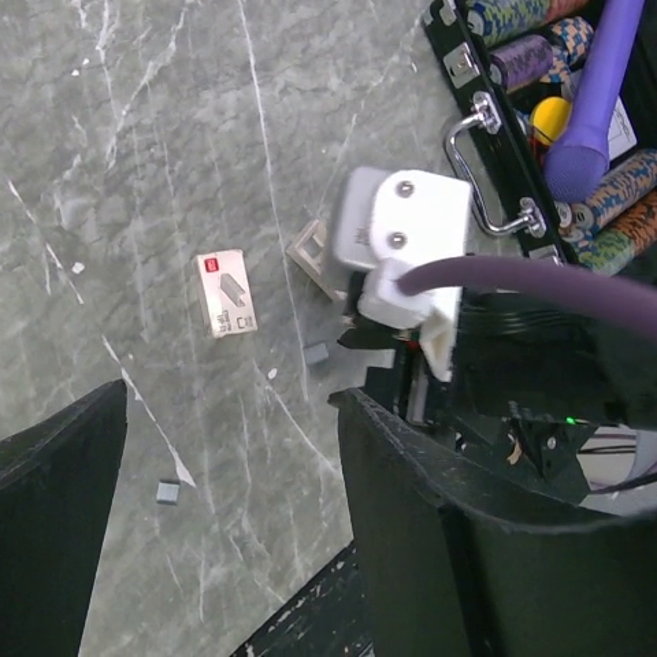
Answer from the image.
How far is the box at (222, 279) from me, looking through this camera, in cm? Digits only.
33.6
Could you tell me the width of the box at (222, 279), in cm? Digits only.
3.3
